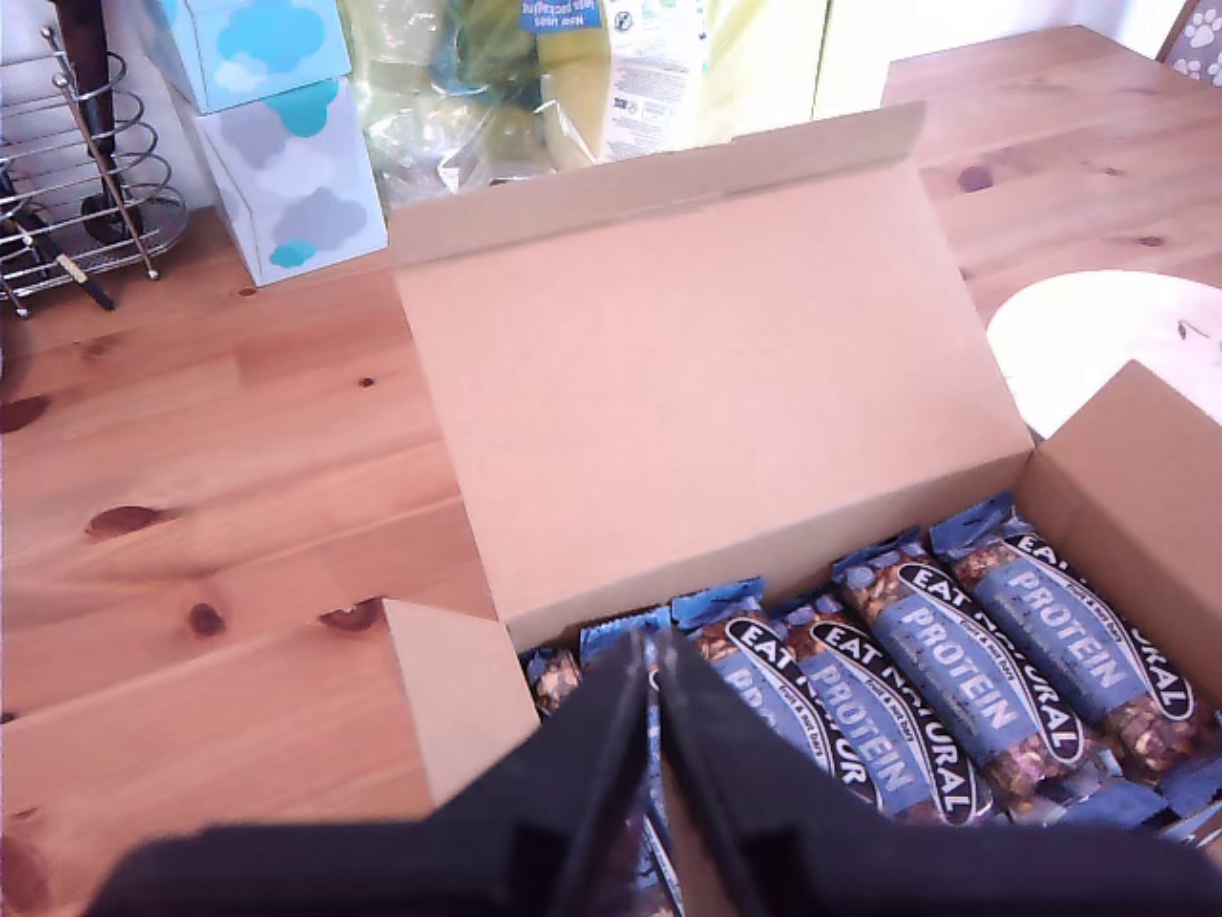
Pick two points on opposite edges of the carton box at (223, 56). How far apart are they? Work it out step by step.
Real size ~ 12.4 cm
Edges: (149, 56), (346, 56)
Size in pixels = 346 - 149 = 197 px
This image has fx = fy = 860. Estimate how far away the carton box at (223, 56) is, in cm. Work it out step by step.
Depth = focal length * real size / size in pixels = 860 * 12.4 / 197 = 54.1 cm
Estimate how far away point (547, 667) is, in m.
0.316
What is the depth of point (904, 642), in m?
0.337
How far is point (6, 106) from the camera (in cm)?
55.7
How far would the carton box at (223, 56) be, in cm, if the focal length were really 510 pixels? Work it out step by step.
Depth = focal length * real size / size in pixels = 510 * 12.4 / 197 = 32.1 cm
